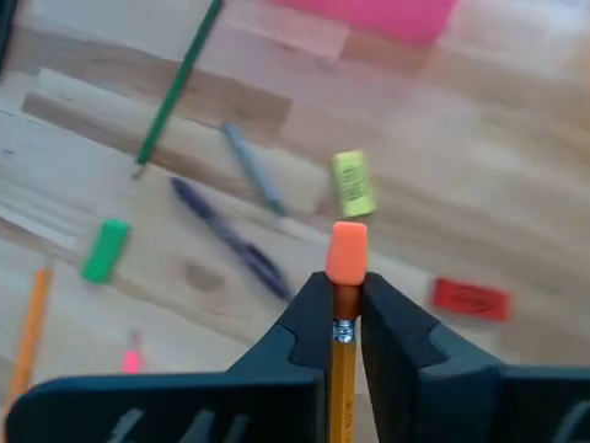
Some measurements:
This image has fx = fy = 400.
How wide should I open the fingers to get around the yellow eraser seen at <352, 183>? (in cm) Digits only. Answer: 2.2
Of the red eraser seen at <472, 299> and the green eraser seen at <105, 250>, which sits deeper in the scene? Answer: green eraser
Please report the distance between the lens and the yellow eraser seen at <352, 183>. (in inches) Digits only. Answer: 11.6
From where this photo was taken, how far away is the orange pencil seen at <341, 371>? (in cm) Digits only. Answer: 10.2
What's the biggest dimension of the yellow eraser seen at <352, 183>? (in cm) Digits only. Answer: 4.9
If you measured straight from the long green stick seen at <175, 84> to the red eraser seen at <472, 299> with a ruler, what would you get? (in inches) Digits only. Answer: 11.3
